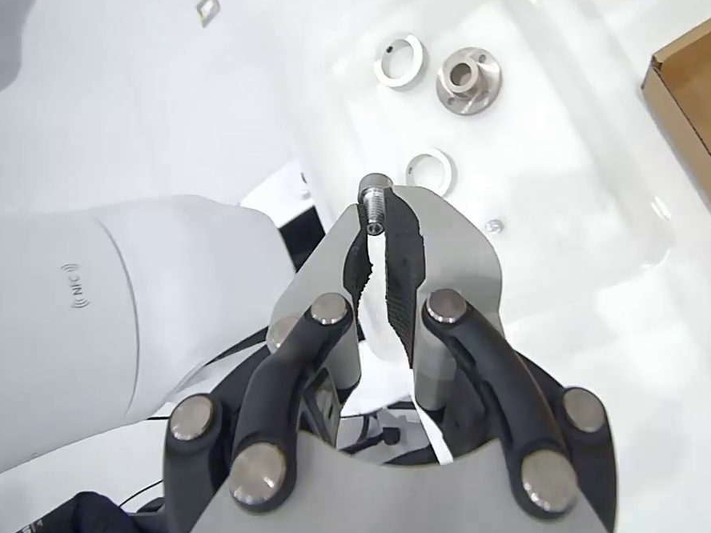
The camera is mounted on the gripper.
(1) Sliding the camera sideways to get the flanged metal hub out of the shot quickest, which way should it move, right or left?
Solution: left
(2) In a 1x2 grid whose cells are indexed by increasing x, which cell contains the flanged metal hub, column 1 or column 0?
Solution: column 1
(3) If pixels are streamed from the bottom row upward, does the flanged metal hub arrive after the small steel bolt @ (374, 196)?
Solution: yes
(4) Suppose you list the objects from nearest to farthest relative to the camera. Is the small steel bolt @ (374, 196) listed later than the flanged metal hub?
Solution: no
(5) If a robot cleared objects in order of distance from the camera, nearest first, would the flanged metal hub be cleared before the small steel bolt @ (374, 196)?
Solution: no
